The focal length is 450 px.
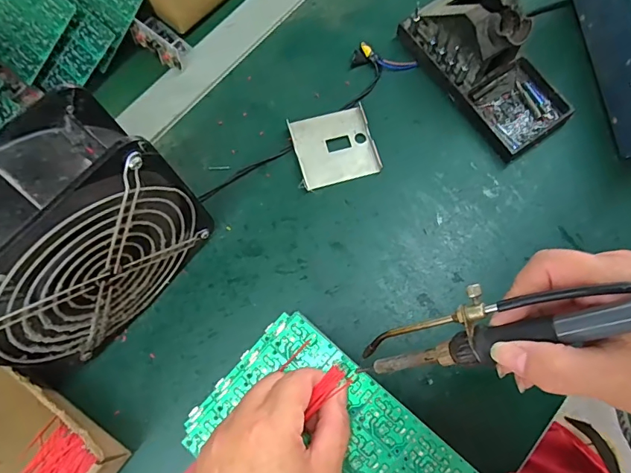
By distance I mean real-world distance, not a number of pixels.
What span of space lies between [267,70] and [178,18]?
91 millimetres

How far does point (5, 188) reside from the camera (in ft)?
0.781

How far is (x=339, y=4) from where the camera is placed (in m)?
0.454

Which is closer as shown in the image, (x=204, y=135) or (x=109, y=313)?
(x=109, y=313)

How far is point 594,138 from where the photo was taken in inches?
15.48

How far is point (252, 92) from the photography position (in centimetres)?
42.7

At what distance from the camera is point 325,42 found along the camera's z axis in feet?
1.449

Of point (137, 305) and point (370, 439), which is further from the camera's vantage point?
point (137, 305)

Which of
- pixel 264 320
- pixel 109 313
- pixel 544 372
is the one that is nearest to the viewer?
pixel 544 372

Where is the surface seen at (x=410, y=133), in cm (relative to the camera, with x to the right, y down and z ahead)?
(8.8, -9.2, 40.4)

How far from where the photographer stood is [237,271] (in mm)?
373

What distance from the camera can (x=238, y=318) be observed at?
361 millimetres

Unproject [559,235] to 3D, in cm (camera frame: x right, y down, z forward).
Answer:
(21.3, -0.1, 36.8)

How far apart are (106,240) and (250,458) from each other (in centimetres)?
15.4

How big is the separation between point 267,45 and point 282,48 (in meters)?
0.015

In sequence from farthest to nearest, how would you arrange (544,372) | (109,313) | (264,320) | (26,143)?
(264,320)
(109,313)
(26,143)
(544,372)

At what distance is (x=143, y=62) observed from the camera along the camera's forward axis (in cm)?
45.5

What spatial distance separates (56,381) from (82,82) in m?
0.258

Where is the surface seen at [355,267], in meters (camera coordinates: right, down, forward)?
(0.035, 0.027, 0.370)

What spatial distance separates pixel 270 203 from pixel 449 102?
0.190 meters

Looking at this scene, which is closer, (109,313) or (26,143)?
(26,143)

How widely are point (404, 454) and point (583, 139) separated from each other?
0.322 meters

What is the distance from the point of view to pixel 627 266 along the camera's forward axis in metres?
0.186
